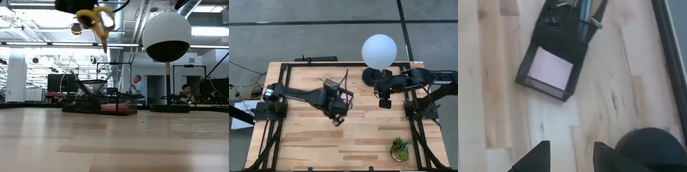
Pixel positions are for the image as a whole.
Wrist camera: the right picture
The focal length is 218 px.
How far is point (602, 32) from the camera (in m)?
0.47
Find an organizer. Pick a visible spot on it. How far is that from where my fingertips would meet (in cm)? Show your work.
Where the fingertips would meet: pixel (572, 149), depth ≈ 10.9 cm
Organizer: pixel (558, 46), depth ≈ 42.3 cm
Forward = object depth − fingertip depth = 42.3 − 10.9 = 31.4 cm
Right of the fingertips ≈ 0.1 cm
Down from the fingertips ≈ -14.5 cm
Total distance = √(forward² + right² + down²) = √(31.4² + 0.1² + (-14.5)²) = 34.6 cm
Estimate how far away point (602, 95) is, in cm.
44.1
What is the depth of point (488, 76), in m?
0.40
